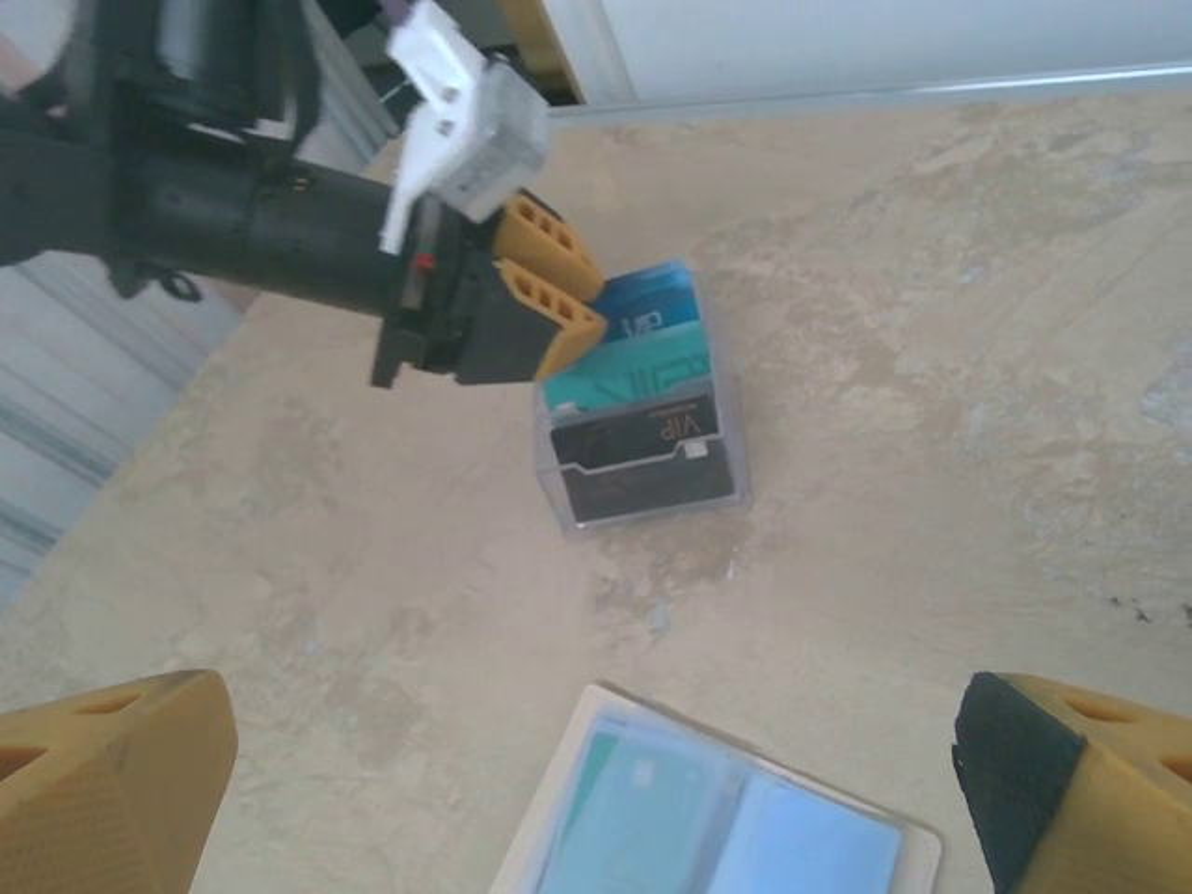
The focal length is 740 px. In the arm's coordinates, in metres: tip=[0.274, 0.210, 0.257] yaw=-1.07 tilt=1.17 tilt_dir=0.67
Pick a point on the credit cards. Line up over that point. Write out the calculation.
Credit cards: pixel (634, 382)
Going straight down, the gripper lands: below the picture
Error right in the picture ≈ -0.056 m
Error up in the picture ≈ 0.242 m
Picture right, in the arm's axes = (cos(yaw), sin(yaw)) = (cos(-1.07), sin(-1.07)) = (0.480, -0.877)
Picture up, in the arm's axes = (-sin(yaw), cos(yaw)) = (0.877, 0.480)
Move = error right × picture right + error up × picture up = -0.056 × (0.480, -0.877) + 0.242 × (0.877, 0.480) = (0.185, 0.165) m
Target = tip + move = (0.274, 0.210) + (0.185, 0.165) = (0.459, 0.375) m
Distance to move = √(0.185² + 0.165²) = 0.248 m
Lined up to begin with (within 0.02 m)? 0.248 ≥ 0.02, so no
